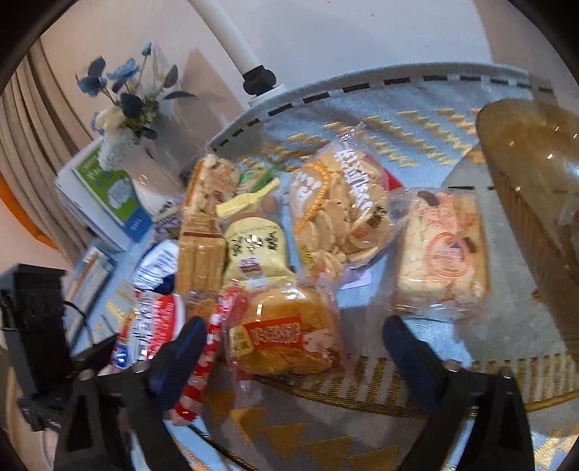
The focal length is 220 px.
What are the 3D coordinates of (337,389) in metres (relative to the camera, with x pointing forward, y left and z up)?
(0.104, -0.025, -0.073)

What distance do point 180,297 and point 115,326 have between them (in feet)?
0.81

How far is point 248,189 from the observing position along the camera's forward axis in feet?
0.76

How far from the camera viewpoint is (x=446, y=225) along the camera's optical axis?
0.323 feet

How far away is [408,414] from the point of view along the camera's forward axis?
0.08 metres

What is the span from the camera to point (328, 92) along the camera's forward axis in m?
0.17

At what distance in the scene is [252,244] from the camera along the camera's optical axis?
0.541 ft

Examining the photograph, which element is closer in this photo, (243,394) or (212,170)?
(243,394)

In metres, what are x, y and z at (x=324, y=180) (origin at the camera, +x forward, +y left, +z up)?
(0.135, -0.021, 0.047)

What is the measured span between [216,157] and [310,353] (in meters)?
0.21

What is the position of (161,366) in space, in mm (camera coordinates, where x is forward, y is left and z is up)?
(65, 48, -41)

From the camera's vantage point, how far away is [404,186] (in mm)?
163

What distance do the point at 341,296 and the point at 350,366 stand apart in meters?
0.05

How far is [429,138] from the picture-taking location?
0.548 ft

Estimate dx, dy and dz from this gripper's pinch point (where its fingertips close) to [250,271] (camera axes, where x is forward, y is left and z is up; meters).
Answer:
(0.036, 0.032, 0.025)

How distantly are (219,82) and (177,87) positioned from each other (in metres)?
0.09

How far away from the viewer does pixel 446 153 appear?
163mm

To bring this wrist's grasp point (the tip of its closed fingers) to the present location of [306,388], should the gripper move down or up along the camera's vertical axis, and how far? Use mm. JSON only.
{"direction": "down", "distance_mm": 39}

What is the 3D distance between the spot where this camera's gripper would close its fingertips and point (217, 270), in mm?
77

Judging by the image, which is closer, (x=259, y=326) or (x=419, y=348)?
(x=419, y=348)

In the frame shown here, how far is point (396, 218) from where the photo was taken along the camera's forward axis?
0.369 feet

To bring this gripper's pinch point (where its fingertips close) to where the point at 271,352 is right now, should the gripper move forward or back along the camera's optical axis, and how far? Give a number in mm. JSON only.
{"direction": "back", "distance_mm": 28}

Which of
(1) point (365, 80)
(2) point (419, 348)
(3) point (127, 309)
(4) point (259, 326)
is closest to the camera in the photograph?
(2) point (419, 348)

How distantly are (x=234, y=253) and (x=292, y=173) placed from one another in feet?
0.43

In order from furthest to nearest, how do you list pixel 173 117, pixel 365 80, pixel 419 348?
pixel 173 117
pixel 365 80
pixel 419 348

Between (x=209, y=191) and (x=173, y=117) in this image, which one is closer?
(x=209, y=191)

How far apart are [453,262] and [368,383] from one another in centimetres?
7.5
